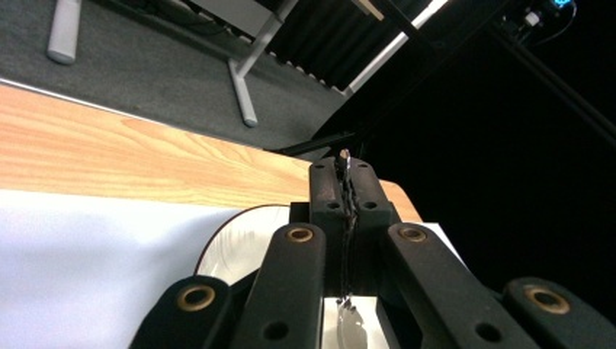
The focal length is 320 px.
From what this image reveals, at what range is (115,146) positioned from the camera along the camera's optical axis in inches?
9.42

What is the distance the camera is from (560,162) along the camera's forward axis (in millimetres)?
982

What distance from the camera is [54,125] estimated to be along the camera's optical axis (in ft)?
0.712

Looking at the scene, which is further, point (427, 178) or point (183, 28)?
point (183, 28)

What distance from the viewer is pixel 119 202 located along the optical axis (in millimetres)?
193

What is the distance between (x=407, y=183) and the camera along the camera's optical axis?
132.9 centimetres

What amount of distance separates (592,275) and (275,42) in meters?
2.014

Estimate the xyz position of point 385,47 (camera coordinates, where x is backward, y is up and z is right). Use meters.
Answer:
(-2.465, 1.000, 0.609)

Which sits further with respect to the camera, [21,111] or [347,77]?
[347,77]

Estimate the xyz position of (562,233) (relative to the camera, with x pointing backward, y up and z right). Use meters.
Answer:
(-0.945, -0.177, 0.770)

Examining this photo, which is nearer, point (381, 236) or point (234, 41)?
point (381, 236)

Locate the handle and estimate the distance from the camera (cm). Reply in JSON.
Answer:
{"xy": [345, 162], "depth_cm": 10.4}

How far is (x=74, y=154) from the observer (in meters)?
0.214

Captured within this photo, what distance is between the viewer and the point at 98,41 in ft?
3.986

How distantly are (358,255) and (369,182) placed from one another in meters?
0.023

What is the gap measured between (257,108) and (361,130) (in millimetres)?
583

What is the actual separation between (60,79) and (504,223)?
1.527 metres

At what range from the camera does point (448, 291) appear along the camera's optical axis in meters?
0.055
